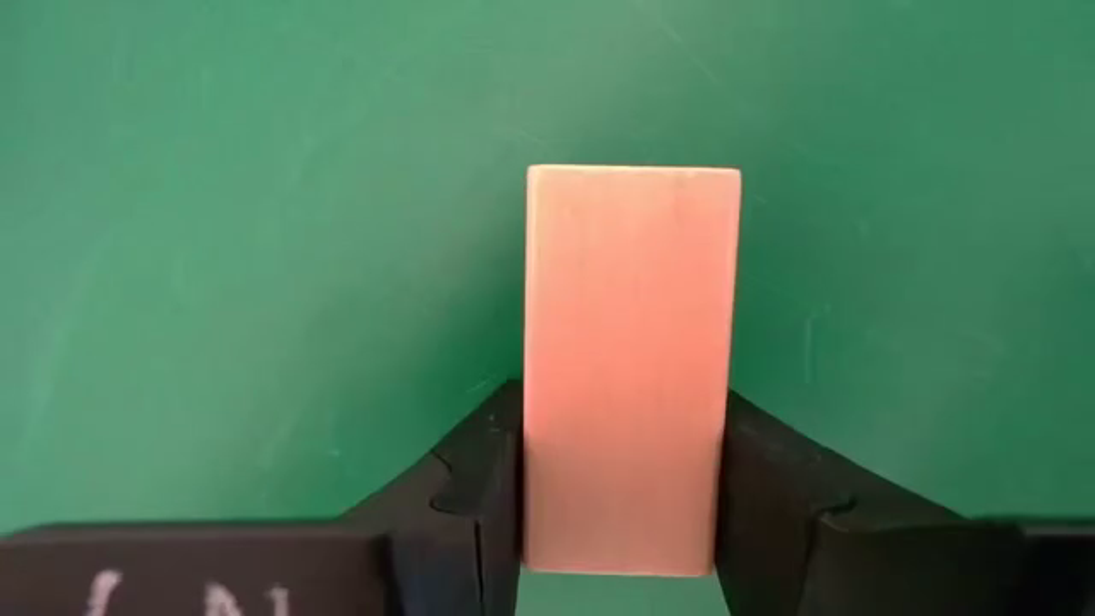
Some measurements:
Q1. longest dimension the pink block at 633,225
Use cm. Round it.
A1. It comes to about 6 cm.

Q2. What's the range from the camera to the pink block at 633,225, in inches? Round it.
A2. Close to 3 in.

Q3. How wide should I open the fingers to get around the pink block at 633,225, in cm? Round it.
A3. I'd say 3 cm.

